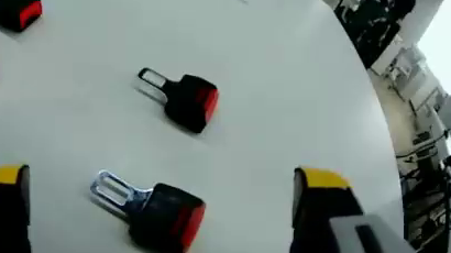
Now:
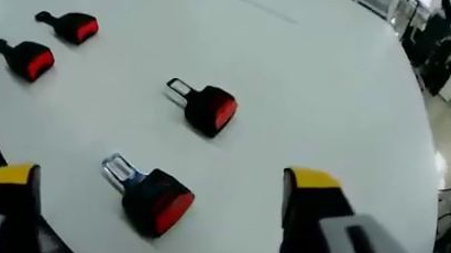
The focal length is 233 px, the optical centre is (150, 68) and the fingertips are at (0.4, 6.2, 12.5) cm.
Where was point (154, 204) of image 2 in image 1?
[173, 226]
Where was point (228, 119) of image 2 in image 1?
[212, 111]
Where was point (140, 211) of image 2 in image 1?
[154, 236]
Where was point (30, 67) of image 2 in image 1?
out of view
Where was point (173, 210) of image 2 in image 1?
[190, 227]
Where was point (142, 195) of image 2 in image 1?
[152, 218]
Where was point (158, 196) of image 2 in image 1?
[174, 216]
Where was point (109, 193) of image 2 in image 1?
[108, 221]
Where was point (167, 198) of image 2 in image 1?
[184, 216]
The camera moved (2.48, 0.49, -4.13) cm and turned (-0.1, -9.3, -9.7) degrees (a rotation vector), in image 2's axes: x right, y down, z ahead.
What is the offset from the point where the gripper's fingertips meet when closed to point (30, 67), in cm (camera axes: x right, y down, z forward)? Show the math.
Same point in image 1: out of view, so can't triangulate
Depth ≈ 28.1 cm
Right of the camera ≈ -16.0 cm
Down from the camera ≈ -0.1 cm
From the fingertips = (right, down, depth) - fingertips = (-16.0, -0.1, 28.1) - (0.4, 6.2, 12.5) = (-16.4, -6.3, 15.6) cm
Would closing now pinch that exact spot? no
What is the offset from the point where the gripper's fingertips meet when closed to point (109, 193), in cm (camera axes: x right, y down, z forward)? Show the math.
Same point in image 1: (108, 221)
Lens distortion: too large to triangulate
Depth ≈ 19.4 cm
Right of the camera ≈ -3.9 cm
Down from the camera ≈ 11.7 cm
From the fingertips = (right, down, depth) - fingertips = (-3.9, 11.7, 19.4) - (0.4, 6.2, 12.5) = (-4.3, 5.5, 6.9) cm
Would closing now pinch that exact spot? no
